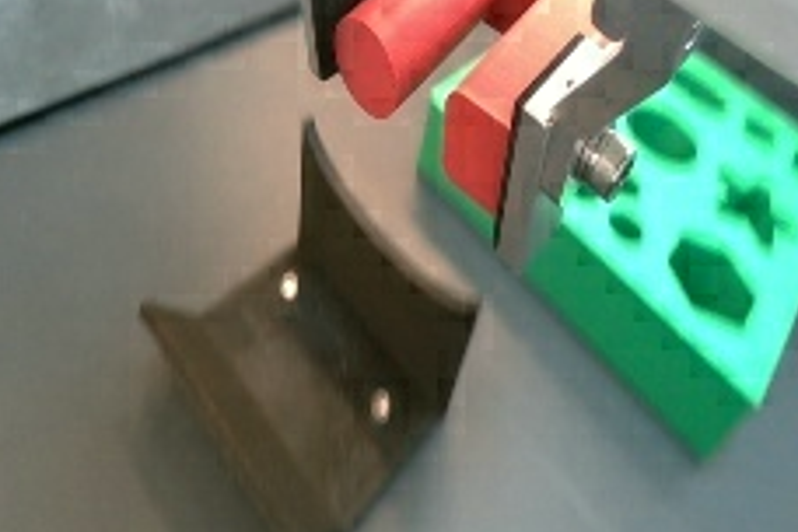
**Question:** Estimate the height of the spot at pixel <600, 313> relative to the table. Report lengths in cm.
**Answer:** 2.2

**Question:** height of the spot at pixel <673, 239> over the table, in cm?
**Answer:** 4.9

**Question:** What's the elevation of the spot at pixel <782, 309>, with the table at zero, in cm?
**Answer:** 5.0

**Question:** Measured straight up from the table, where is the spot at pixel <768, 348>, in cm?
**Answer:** 4.9

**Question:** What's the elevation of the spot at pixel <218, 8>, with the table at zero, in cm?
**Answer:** 1.8

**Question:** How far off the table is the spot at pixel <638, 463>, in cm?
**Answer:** 0.0

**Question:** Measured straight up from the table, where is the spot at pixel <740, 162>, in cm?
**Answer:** 4.9

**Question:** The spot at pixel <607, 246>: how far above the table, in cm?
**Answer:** 5.0

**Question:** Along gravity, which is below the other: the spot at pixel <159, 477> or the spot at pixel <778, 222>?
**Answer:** spot at pixel <159, 477>

